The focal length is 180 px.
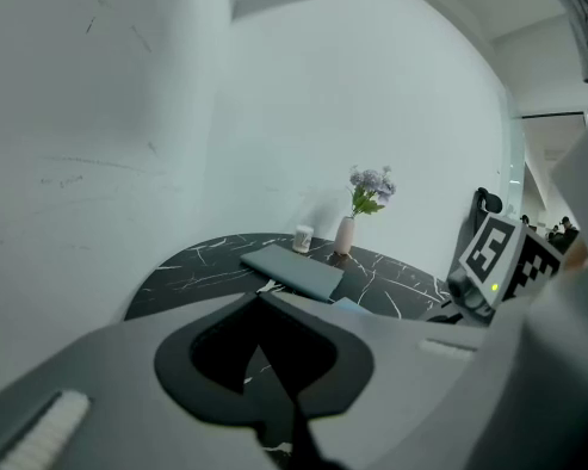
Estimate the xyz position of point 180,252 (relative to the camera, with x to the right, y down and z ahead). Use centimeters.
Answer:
(-27.7, 5.1, 39.2)

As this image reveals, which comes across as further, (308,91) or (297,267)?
(308,91)

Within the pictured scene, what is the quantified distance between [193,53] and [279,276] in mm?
543

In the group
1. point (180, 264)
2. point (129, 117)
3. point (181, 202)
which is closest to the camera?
point (129, 117)

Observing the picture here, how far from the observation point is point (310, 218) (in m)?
0.752

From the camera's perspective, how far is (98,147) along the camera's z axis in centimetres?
10.1

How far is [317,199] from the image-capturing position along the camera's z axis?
2.418 feet

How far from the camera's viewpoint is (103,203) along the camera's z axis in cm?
12.9

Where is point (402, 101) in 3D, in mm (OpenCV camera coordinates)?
(567, -619, 698)

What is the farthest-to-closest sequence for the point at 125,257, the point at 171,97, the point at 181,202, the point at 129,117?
the point at 181,202, the point at 171,97, the point at 125,257, the point at 129,117

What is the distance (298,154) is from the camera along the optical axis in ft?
2.157

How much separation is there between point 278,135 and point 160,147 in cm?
47.7

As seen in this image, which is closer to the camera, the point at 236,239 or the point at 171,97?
the point at 171,97

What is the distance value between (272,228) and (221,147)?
37.2cm

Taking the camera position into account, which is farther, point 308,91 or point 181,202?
point 308,91

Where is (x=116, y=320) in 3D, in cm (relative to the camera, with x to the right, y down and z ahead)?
(-23.3, 13.1, 16.7)

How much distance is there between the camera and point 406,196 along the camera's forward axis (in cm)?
84.0

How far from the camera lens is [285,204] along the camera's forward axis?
0.702 metres

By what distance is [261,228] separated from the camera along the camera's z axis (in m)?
0.696

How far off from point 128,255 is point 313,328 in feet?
0.901

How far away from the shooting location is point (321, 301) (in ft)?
1.114

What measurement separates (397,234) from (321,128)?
0.633 meters

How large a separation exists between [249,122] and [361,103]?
50.1 cm
